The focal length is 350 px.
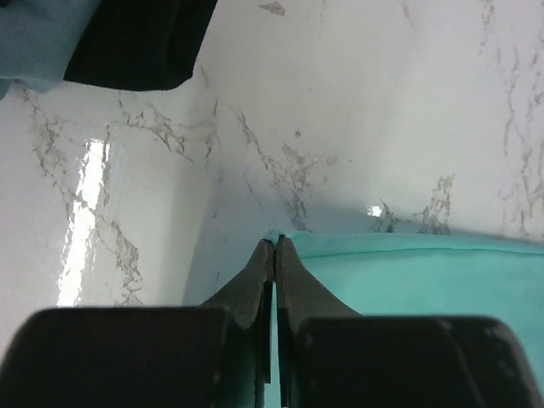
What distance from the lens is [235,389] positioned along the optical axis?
46mm

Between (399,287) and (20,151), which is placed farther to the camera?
(399,287)

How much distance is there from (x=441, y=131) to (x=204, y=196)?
0.495 feet

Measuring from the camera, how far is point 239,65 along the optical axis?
0.557ft

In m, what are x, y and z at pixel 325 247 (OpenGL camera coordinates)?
(0.032, -0.026, -0.208)

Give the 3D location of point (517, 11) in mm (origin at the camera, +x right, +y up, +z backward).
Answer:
(152, 119, -208)

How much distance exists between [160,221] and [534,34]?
0.257 meters

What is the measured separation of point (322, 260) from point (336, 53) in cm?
11.8

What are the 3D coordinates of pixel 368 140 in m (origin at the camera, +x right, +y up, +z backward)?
(0.056, 0.037, -0.200)

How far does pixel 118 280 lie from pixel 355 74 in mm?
167

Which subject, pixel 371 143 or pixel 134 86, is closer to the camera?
pixel 134 86

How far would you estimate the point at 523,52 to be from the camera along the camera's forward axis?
0.217 m

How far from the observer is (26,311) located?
169 mm

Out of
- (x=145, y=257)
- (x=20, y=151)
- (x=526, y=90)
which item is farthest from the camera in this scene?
(x=526, y=90)

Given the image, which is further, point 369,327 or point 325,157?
point 325,157

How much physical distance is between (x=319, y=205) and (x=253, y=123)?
6.1cm

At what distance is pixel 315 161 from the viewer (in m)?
0.194

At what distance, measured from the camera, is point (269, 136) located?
183mm

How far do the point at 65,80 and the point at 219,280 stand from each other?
0.398 ft

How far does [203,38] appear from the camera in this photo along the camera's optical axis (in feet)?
0.522

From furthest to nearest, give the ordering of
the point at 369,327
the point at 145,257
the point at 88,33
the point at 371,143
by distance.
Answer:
the point at 371,143 → the point at 145,257 → the point at 88,33 → the point at 369,327

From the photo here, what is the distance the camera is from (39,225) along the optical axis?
16.2 centimetres

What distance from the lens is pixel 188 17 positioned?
15.2 centimetres
